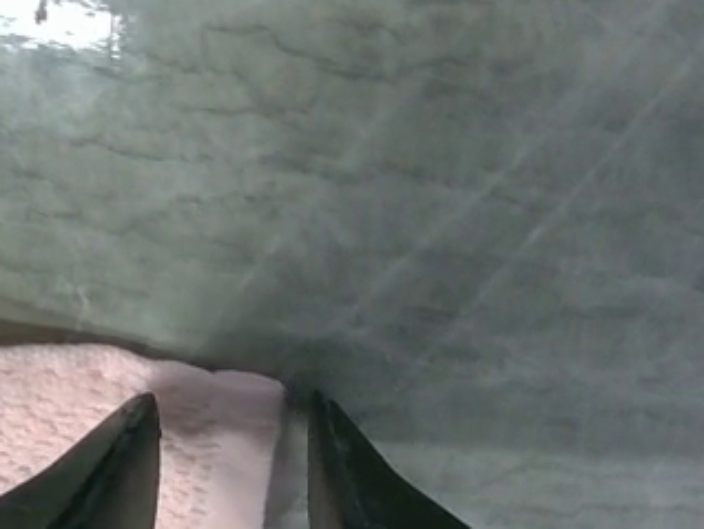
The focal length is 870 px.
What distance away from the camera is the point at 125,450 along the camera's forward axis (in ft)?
0.382

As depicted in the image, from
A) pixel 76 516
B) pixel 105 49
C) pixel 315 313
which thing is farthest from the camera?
pixel 315 313

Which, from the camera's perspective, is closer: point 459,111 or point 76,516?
point 76,516

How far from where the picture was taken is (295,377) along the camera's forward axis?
146 mm

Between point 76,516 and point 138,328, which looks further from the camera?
point 138,328

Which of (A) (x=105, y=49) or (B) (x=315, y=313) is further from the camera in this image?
(B) (x=315, y=313)

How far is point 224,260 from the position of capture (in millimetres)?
133

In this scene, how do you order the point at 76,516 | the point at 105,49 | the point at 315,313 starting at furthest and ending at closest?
1. the point at 315,313
2. the point at 105,49
3. the point at 76,516

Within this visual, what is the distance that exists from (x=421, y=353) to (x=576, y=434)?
31 millimetres

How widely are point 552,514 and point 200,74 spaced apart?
101mm

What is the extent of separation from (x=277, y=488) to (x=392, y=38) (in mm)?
88

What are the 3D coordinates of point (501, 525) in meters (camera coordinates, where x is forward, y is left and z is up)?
(0.163, -0.028, -0.049)

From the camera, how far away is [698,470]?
152 mm

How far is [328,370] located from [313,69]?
5.2cm

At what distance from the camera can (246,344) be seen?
142 millimetres

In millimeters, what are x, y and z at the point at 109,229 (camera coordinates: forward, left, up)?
(131, 37, 5)

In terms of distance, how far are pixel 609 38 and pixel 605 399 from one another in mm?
60

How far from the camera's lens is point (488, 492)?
0.158 m

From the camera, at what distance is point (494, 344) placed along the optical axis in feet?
0.456

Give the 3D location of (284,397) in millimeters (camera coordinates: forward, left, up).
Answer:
(149, 12, -23)

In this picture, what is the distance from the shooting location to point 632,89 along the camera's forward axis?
0.115 m

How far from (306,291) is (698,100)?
6.0 centimetres

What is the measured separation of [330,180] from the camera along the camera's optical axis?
0.125 meters
